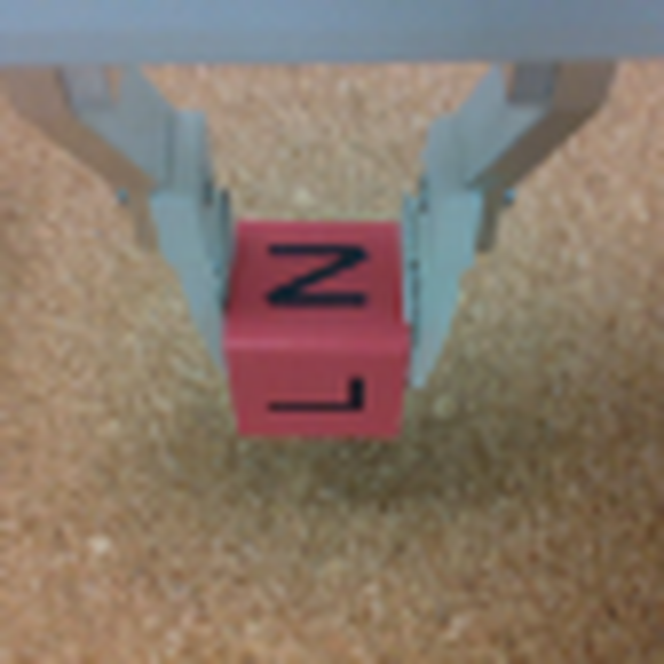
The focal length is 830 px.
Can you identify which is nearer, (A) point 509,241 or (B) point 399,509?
(B) point 399,509

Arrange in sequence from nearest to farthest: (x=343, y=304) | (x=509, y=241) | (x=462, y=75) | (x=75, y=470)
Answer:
(x=343, y=304) → (x=75, y=470) → (x=509, y=241) → (x=462, y=75)

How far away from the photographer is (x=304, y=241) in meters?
0.174

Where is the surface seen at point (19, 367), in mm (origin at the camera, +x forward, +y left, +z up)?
(262, 100, -11)

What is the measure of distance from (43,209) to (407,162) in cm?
13.2

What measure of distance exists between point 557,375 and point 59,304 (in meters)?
0.160

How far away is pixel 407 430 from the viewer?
23.4 cm

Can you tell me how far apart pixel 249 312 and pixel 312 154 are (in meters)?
0.153

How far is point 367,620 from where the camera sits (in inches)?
8.07

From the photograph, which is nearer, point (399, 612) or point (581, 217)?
point (399, 612)

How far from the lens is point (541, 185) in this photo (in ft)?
0.920

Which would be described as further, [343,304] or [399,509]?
[399,509]

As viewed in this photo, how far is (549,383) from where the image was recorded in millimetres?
237

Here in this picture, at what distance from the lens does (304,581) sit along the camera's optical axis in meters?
0.213

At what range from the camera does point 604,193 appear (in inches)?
10.88

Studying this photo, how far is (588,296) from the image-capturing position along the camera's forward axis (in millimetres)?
253

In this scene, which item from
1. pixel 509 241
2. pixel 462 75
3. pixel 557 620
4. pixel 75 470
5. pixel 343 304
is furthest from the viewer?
pixel 462 75

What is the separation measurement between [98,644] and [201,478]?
0.049 meters

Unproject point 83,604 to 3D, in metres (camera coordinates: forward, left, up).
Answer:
(0.216, 0.066, -0.070)

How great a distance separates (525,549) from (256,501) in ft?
0.236

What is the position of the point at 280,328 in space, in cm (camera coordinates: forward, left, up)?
(16.0, 1.1, 0.1)

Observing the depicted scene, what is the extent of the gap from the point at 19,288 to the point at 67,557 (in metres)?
0.100

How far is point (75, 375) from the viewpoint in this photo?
25.8cm
